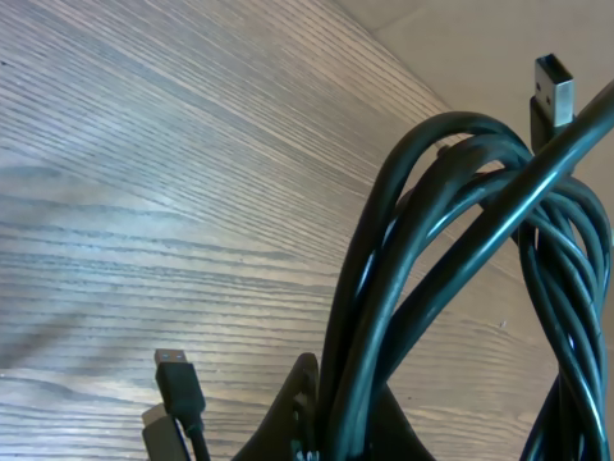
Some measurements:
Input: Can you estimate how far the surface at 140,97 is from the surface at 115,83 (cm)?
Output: 1.7 cm.
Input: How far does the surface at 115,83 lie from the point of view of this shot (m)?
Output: 0.294 m.
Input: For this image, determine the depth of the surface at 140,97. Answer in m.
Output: 0.304 m.
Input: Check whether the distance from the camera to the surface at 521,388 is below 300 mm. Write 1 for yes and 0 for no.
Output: 0
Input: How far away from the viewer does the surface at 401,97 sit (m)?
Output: 0.475 m.
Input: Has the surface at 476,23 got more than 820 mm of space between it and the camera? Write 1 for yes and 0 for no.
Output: 0
